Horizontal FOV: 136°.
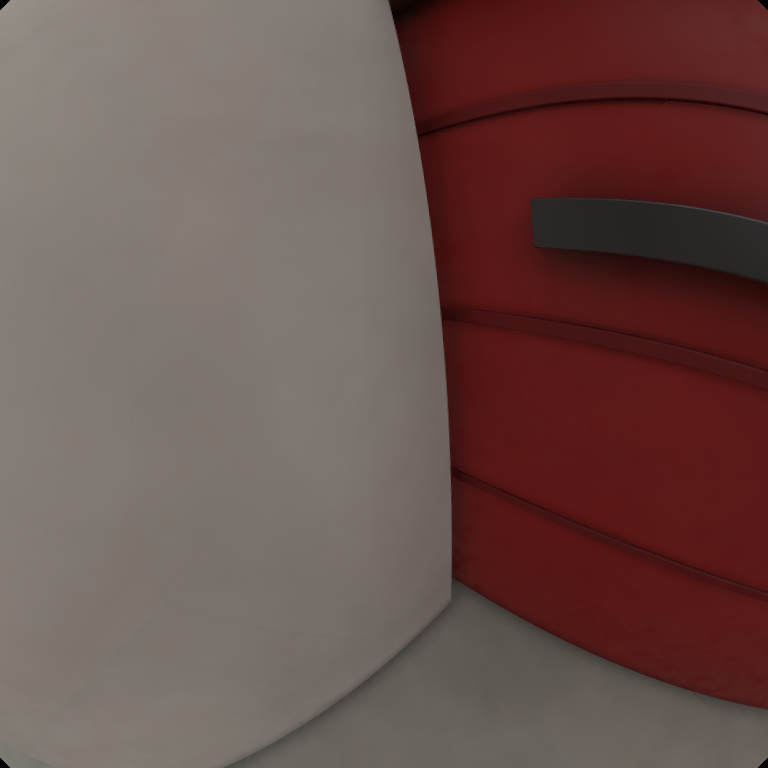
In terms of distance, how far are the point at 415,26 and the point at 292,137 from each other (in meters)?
0.257

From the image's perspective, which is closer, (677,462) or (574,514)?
(677,462)

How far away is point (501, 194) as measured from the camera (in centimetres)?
25.8

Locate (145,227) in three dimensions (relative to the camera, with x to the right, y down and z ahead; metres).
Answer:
(-0.130, -0.085, 0.128)

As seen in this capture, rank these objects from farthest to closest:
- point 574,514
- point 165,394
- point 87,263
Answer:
point 574,514
point 165,394
point 87,263

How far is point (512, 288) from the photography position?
297 millimetres

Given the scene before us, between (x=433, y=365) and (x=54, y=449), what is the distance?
1.065 ft

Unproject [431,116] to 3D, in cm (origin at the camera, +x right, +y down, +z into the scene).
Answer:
(5.1, -28.7, 26.1)

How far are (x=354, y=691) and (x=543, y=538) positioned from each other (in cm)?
46.7

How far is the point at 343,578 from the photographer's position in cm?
31.1

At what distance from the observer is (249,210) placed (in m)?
0.167

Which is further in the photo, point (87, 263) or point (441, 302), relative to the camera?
point (441, 302)

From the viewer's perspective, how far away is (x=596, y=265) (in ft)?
0.733

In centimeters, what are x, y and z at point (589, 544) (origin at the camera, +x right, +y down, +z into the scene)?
(27.3, 21.3, 33.1)

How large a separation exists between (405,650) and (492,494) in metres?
0.398

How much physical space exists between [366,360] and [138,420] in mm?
176

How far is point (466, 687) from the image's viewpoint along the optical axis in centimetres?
39.8

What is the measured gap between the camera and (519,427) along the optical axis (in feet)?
1.177

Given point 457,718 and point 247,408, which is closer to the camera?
point 247,408

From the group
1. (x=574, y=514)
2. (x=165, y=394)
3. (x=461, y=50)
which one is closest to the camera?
(x=165, y=394)

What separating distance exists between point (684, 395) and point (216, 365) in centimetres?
36.9

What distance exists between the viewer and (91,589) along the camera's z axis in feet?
0.419

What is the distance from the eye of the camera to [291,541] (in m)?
0.250
